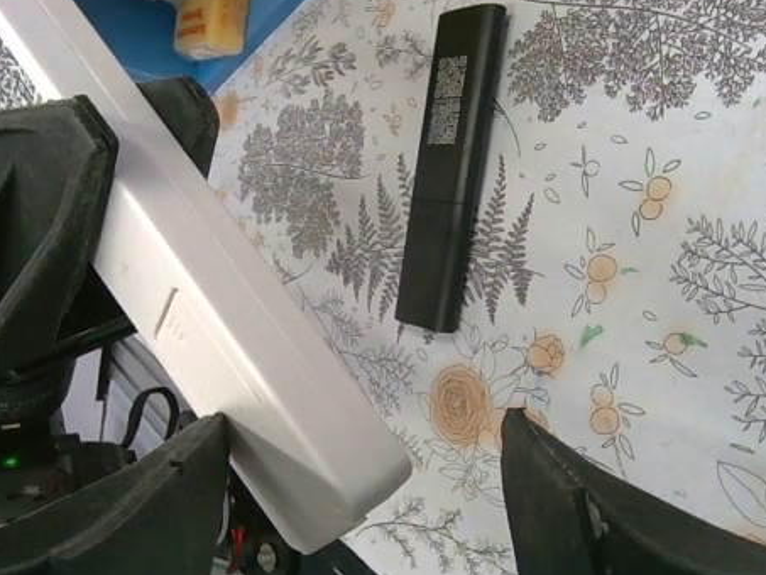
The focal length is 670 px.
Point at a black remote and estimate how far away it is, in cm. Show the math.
Position in the image: (448, 163)
Edge pixels: (427, 329), (475, 6)
Size in the image = √((475 - 427)² + (329 - 6)²) = 327 px
True size ≈ 15.1 cm
Distance = focal length × true size / size in the image = 670 × 15.1 / 327 = 30.9 cm
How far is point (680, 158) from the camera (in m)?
0.242
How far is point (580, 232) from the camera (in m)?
0.274
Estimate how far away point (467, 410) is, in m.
0.322
